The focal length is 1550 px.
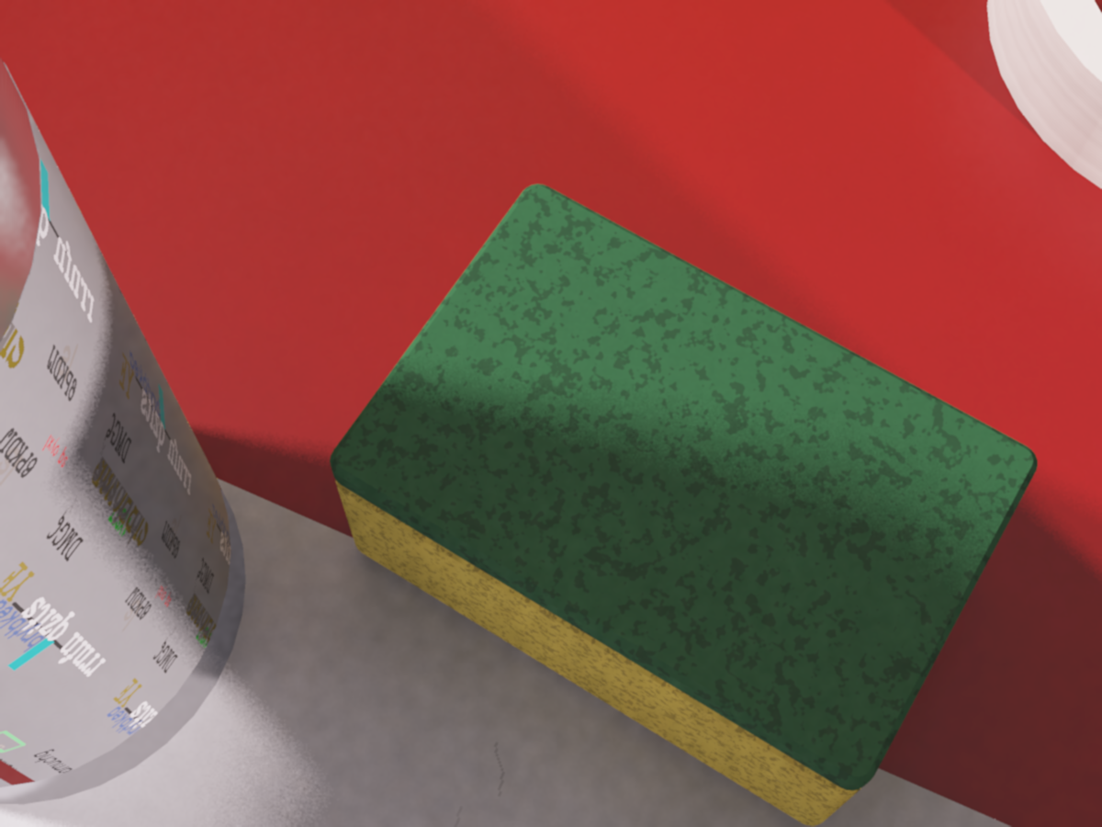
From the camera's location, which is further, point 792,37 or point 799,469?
point 792,37

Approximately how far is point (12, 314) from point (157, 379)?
57mm

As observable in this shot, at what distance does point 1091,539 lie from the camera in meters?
0.268

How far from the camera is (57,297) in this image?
15.7 centimetres

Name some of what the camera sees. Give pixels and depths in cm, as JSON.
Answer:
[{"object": "sponge", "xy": [680, 500], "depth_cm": 22.7}]

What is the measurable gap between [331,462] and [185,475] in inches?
0.90

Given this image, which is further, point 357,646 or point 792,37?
point 792,37

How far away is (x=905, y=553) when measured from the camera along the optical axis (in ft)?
0.736

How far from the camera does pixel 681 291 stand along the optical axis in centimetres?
24.1

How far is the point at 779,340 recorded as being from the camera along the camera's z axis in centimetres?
23.8

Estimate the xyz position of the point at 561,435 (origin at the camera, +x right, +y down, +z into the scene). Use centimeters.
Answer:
(0.2, 0.3, 23.1)

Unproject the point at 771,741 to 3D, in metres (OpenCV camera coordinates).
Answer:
(0.031, 0.045, 0.216)

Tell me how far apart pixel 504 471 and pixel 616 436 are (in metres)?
0.018

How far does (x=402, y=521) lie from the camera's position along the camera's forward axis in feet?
0.754

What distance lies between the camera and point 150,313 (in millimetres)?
283

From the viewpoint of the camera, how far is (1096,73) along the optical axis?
0.278 metres

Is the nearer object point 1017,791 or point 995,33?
point 1017,791

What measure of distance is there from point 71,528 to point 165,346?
0.351 ft
